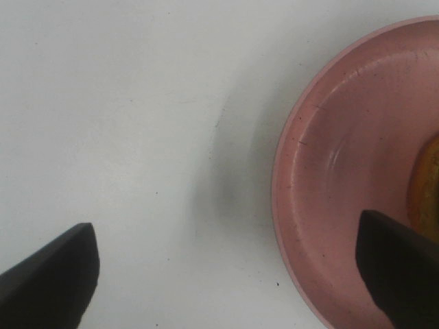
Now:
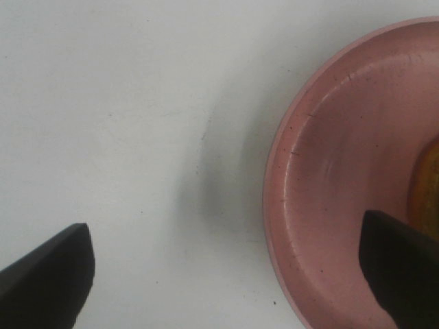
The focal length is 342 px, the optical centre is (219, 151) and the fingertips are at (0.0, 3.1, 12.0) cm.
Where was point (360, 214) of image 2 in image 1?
[362, 203]
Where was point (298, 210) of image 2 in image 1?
[303, 196]
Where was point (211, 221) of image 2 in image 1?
[222, 205]
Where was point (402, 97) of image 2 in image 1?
[407, 93]
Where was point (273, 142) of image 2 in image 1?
[282, 131]
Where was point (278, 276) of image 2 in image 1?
[283, 257]
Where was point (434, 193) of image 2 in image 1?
[433, 183]
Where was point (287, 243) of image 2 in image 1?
[292, 227]
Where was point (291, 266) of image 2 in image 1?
[295, 249]
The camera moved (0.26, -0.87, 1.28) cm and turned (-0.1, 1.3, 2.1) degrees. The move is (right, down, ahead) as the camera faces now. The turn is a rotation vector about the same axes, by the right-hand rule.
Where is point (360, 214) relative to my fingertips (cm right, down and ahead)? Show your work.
In image 1: (362, 203)
Lens distortion: small
Without the rotation = (362, 203) rotated by (0.1, -1.3, -2.1) degrees = (355, 197)
Parallax in y = 197 - 214 = -17 px
Pixels from centre = 197 - 151 = 46 px
Depth = (focal length · move down - pixels from centre · move ahead) / parallax = (342 · (-0.87) - 46 · 1.28) / (-17) = (-297.54 - 58.88) / (-17) = -356.42 / (-17) = 21.0 cm
Right of the camera = (x - centre x) · depth / focal length = (360 - 219) · 21.0 / 342 = 8.7 cm
Down from the camera = (y - centre y) · depth / focal length = (214 - 151) · 21.0 / 342 = 3.9 cm
From the fingertips = (right, down, depth) - fingertips = (8.7, 3.9, 21.0) - (0.0, 3.1, 12.0) = (8.7, 0.8, 9.0) cm
Between the fingers? no
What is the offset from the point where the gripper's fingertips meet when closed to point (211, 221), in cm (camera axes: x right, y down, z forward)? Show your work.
In image 1: (222, 205)
Lens distortion: small
Without the rotation = (222, 205) rotated by (0.1, -1.3, -2.1) degrees = (216, 204)
Parallax in y = 204 - 221 = -17 px
Pixels from centre = 204 - 151 = 53 px
Depth = (focal length · move down - pixels from centre · move ahead) / parallax = (342 · (-0.87) - 53 · 1.28) / (-17) = (-297.54 - 67.84) / (-17) = -365.38 / (-17) = 21.5 cm
Right of the camera = (x - centre x) · depth / focal length = (211 - 219) · 21.5 / 342 = -0.5 cm
Down from the camera = (y - centre y) · depth / focal length = (221 - 151) · 21.5 / 342 = 4.4 cm
From the fingertips = (right, down, depth) - fingertips = (-0.5, 4.4, 21.5) - (0.0, 3.1, 12.0) = (-0.5, 1.3, 9.5) cm
Between the fingers? no
